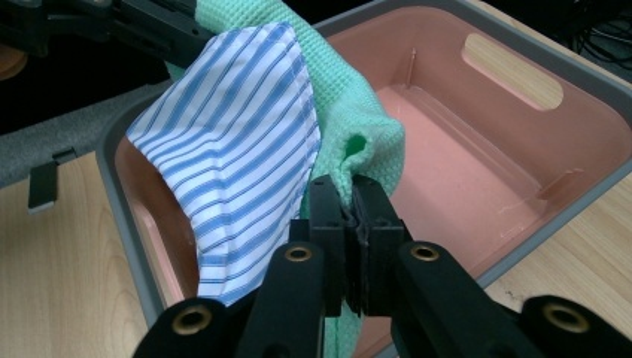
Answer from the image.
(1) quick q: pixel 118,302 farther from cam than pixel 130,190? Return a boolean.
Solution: True
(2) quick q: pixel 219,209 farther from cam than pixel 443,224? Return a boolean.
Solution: False
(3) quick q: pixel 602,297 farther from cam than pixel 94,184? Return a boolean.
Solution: False
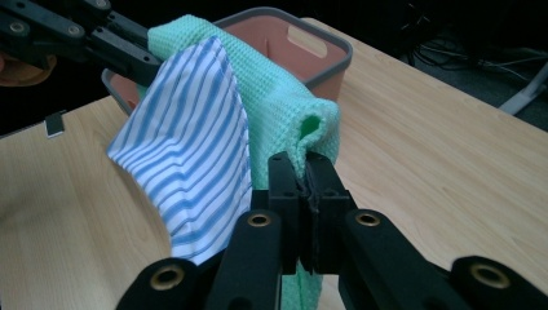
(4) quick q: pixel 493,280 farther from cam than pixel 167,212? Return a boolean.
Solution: False
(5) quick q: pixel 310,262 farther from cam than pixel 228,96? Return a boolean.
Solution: False
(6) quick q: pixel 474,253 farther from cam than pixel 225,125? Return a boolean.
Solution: True
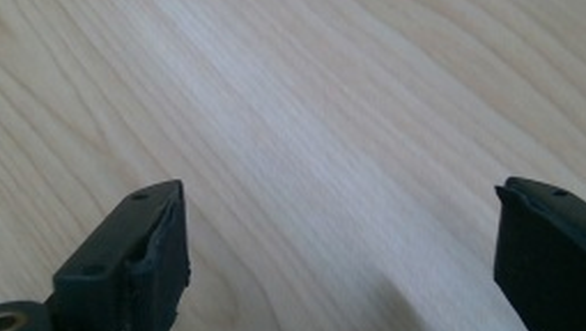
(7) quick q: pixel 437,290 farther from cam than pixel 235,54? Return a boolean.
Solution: False
